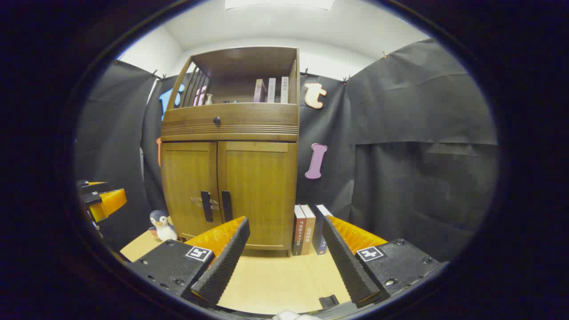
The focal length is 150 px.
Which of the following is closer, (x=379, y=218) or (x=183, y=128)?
(x=183, y=128)

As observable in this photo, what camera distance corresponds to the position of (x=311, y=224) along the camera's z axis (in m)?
0.555

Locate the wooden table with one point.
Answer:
(275, 275)

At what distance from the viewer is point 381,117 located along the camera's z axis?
76.4cm

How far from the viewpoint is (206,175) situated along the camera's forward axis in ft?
1.530

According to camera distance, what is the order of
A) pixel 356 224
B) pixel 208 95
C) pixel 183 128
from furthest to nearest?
pixel 356 224 > pixel 208 95 > pixel 183 128

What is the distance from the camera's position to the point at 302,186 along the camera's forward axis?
1164 mm

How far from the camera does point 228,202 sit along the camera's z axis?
0.471 metres

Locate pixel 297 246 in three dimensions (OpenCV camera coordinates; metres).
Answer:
(0.056, 0.456, 0.576)

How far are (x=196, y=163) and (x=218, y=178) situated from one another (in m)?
0.106

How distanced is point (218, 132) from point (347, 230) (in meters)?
0.500

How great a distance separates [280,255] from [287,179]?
0.476m

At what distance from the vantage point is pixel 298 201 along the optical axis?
1173mm

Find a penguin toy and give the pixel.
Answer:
[162, 227]

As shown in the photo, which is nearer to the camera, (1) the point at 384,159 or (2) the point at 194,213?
(2) the point at 194,213

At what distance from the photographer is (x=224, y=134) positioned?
1.515ft

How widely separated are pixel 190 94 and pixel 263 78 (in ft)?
1.634

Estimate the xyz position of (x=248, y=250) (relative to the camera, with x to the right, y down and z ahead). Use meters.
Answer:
(-0.197, 0.520, 0.603)

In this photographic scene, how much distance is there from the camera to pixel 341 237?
99 millimetres
